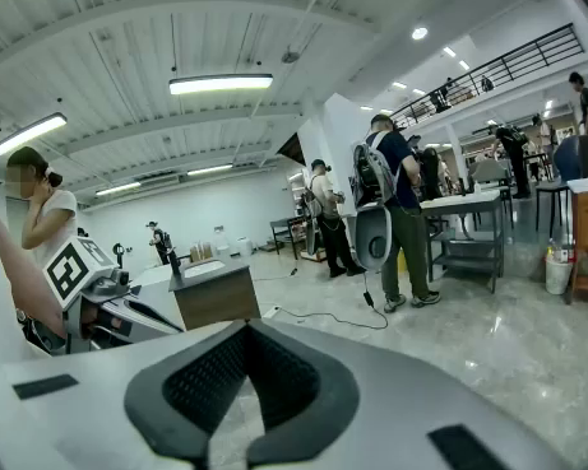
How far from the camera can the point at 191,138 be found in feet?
10.08

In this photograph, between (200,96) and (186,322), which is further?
(200,96)

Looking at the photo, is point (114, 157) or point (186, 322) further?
point (114, 157)

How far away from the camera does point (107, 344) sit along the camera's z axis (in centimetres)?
15.2

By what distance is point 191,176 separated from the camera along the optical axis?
419.9 cm

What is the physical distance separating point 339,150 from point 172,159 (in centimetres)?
342.4

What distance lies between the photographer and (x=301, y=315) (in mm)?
1793

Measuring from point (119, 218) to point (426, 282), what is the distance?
18.257ft

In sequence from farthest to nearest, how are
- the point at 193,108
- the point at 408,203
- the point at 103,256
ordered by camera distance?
the point at 193,108
the point at 408,203
the point at 103,256

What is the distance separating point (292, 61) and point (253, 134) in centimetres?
239.5

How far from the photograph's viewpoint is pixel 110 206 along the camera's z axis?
3.29 m

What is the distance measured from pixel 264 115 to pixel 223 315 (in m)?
3.04

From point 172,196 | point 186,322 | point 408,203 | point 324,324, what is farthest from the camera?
point 172,196

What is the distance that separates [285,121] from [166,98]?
235.7 centimetres

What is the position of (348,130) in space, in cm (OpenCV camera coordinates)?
(127.4, -226.2, 398.8)

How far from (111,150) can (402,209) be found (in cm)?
418.6

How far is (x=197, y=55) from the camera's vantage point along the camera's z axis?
1.37 metres

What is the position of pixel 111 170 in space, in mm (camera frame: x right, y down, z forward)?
(-3774, -1403, 2822)

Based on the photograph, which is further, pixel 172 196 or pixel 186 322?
pixel 172 196

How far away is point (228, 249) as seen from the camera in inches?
178.44

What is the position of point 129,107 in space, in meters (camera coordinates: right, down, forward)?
(-2.008, -1.663, 1.612)

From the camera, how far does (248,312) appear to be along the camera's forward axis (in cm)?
111.2

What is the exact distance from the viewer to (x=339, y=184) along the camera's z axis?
2.97m
